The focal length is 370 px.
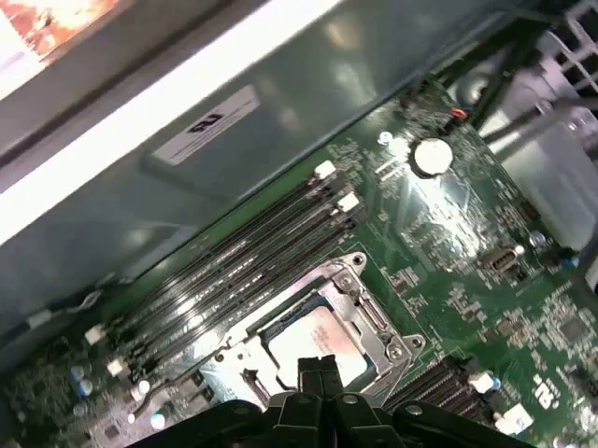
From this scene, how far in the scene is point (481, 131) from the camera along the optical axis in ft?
0.725

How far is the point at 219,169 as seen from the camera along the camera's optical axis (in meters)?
0.136

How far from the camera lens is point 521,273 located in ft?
0.659

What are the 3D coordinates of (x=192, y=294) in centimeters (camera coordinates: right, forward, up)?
(-5.8, 20.5, -3.7)

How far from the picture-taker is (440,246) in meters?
0.205

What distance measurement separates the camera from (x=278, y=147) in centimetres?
16.1

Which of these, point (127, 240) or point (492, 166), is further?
point (492, 166)

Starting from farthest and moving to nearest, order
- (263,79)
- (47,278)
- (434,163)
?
(434,163)
(47,278)
(263,79)

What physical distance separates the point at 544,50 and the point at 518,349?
0.558 ft

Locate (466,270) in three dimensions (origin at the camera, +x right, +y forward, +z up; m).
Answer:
(0.094, 0.204, -0.023)

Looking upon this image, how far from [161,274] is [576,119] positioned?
25.6 cm

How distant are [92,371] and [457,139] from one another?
24.2 centimetres

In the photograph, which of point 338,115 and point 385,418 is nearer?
point 385,418

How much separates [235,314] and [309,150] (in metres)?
0.099

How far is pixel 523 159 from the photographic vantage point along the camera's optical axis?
21.9 cm

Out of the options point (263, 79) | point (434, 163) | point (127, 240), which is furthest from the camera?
point (434, 163)

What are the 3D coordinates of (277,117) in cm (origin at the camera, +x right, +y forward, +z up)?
(-0.7, 12.3, 3.7)

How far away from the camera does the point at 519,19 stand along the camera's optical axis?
0.214 metres

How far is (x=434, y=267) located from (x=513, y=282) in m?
0.044

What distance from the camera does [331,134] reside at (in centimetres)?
20.1

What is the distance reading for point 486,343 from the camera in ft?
0.666

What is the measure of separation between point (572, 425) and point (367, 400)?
168mm

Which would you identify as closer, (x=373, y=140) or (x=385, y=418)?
(x=385, y=418)
